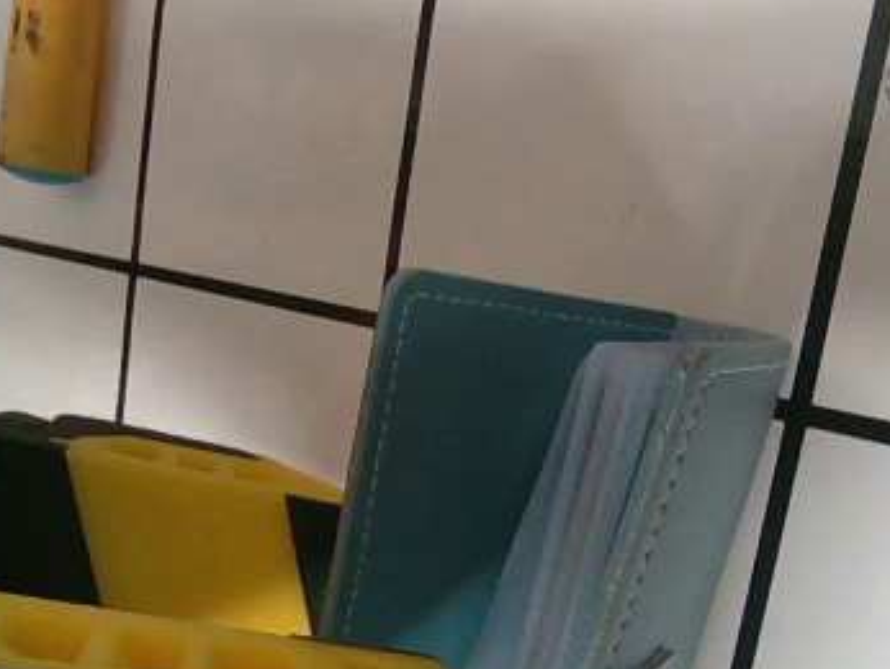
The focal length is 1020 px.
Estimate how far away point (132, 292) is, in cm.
29.7
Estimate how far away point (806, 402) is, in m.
0.178
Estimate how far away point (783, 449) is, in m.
0.180
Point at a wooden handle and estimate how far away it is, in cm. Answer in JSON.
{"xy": [57, 19], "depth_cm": 27.8}
